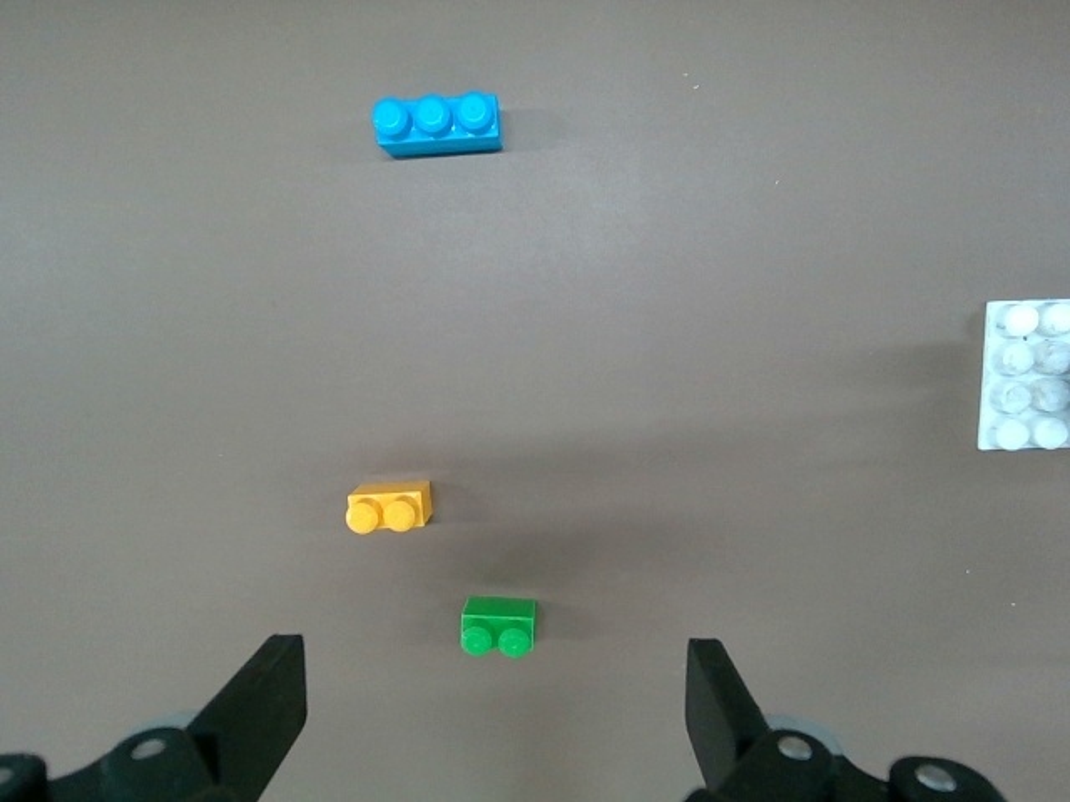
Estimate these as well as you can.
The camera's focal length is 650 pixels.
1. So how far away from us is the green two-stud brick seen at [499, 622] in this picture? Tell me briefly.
0.553 meters from the camera.
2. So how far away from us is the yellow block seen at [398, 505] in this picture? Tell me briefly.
0.528 meters from the camera.
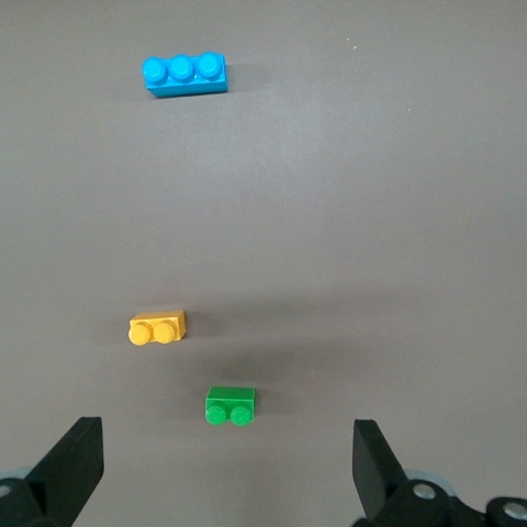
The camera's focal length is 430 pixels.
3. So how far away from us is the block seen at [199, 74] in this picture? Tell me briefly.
0.495 meters from the camera.
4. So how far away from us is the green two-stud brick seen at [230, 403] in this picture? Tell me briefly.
0.549 meters from the camera.
